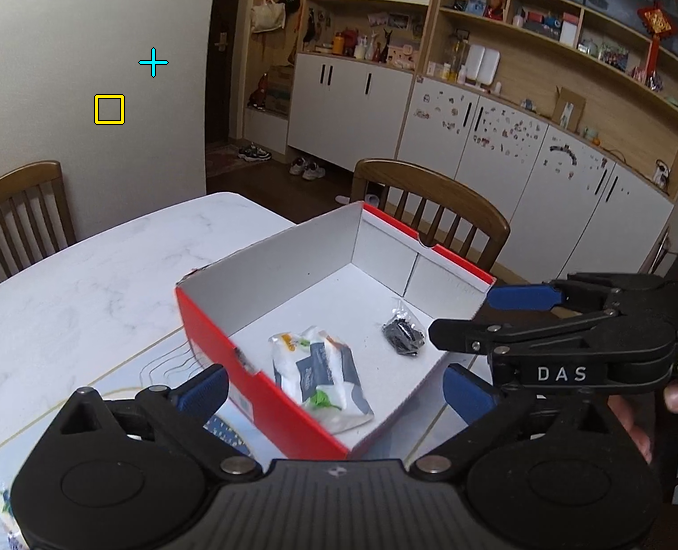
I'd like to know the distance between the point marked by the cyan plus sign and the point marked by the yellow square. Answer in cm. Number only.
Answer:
22.0
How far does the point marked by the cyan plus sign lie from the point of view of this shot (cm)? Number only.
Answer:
84.2
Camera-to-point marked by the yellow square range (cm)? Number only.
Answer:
81.3
